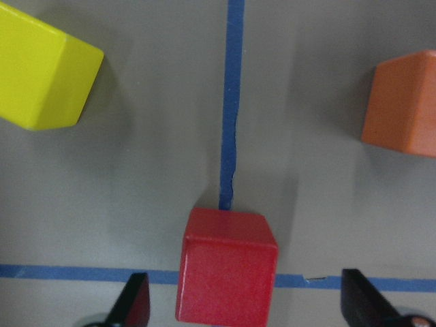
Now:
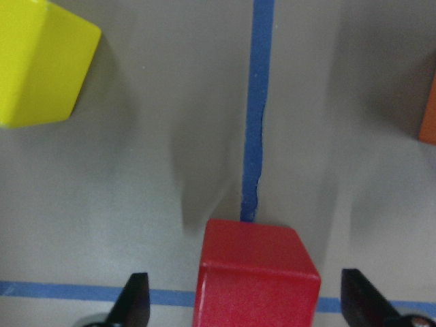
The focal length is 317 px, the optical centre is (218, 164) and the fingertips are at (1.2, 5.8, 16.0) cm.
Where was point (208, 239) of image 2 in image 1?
[191, 221]
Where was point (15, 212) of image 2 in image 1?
[27, 203]
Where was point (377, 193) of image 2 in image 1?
[330, 186]
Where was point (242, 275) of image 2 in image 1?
[217, 246]
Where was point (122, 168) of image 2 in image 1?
[120, 166]
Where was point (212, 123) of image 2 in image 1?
[195, 128]
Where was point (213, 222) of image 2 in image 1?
[196, 210]
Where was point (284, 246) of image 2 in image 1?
[252, 226]
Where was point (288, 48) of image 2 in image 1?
[255, 68]
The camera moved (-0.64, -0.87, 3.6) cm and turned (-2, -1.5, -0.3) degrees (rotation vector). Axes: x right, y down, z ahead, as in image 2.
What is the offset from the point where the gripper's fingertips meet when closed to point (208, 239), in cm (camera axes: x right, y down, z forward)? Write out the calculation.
Match in image 1: (191, 221)
Lens distortion: small
With the camera's turn undone = (191, 221) rotated by (2, 1.5, 0.3) degrees = (199, 209)
Disparity in y = 209 − 239 = -30 px
Pixels from centre = 209 − 164 = 45 px
Depth = (focal length × move down − pixels from centre × move ahead) / disparity = (317 × (-0.87) − 45 × 3.6) / (-30) = (-275.79 − 162) / (-30) = -437.79 / (-30) = 14.6 cm
Right of the camera = (x − centre x) × depth / focal length = (208 − 218) × 14.6 / 317 = -0.5 cm
Down from the camera = (y − centre y) × depth / focal length = (239 − 164) × 14.6 / 317 = 3.5 cm
Offset = (right, down, depth) − fingertips = (-0.5, 3.5, 14.6) − (1.2, 5.8, 16.0) = (-1.7, -2.3, -1.4) cm
Between the fingers? no
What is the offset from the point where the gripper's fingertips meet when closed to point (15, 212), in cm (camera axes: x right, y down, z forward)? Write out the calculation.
Match in image 1: (27, 203)
Lens distortion: small
With the camera's turn undone = (27, 203) rotated by (2, 1.5, 0.3) degrees = (39, 190)
Disparity in x = 39 − 15 = 24 px
Pixels from centre = 39 − 218 = -179 px
Depth = (focal length × move right − pixels from centre × move ahead) / disparity = (317 × (-0.64) − (-179) × 3.6) / 24 = (-202.88 − (-644.4)) / 24 = 441.52 / 24 = 18.4 cm
Right of the camera = (x − centre x) × depth / focal length = (15 − 218) × 18.4 / 317 = -11.8 cm
Down from the camera = (y − centre y) × depth / focal length = (212 − 164) × 18.4 / 317 = 2.8 cm
Offset = (right, down, depth) − fingertips = (-11.8, 2.8, 18.4) − (1.2, 5.8, 16.0) = (-13.0, -3.0, 2.4) cm
Between the fingers? no
